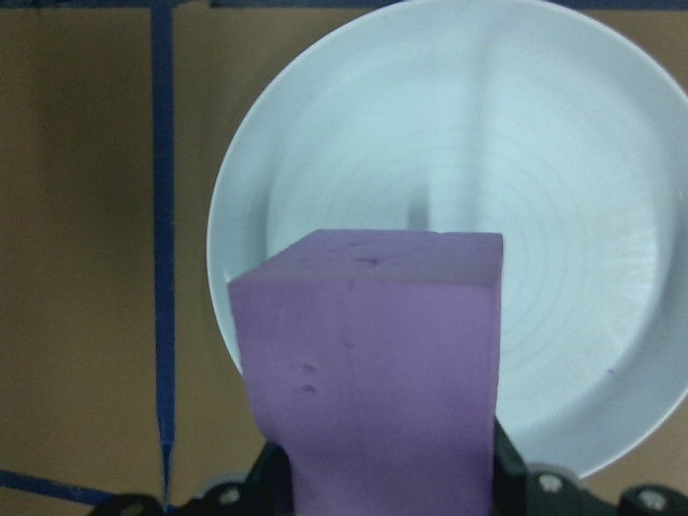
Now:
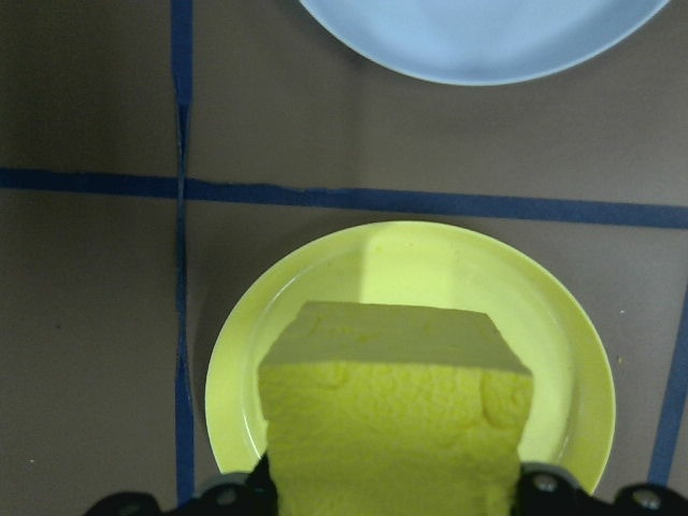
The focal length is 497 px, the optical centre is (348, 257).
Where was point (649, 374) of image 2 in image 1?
out of view
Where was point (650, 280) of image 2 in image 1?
out of view
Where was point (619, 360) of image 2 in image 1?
out of view
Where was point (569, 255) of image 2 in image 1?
out of view
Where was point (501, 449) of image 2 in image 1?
moved
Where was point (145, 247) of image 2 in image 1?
out of view
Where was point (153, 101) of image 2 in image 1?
[146, 435]
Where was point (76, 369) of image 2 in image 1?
out of view
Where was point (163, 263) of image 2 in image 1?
out of view
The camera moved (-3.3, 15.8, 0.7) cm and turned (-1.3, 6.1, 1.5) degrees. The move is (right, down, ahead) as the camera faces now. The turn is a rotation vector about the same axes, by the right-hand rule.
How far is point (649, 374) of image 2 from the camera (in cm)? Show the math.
In image 1: out of view, so can't triangulate
Depth ≈ 23.4 cm
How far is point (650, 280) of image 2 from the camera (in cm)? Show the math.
In image 1: out of view, so can't triangulate
Depth ≈ 22.5 cm
